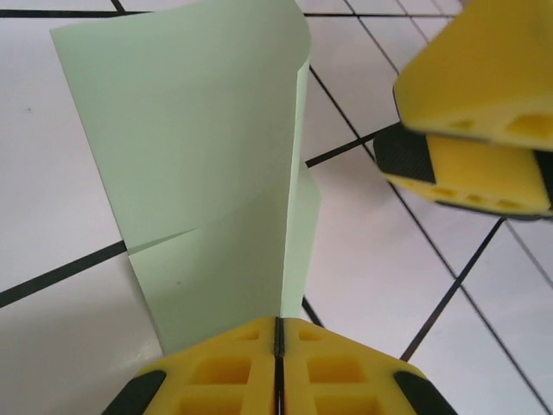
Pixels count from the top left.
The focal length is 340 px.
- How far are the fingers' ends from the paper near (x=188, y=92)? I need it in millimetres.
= 114
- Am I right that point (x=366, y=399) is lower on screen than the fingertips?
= yes
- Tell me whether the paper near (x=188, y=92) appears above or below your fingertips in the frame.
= above
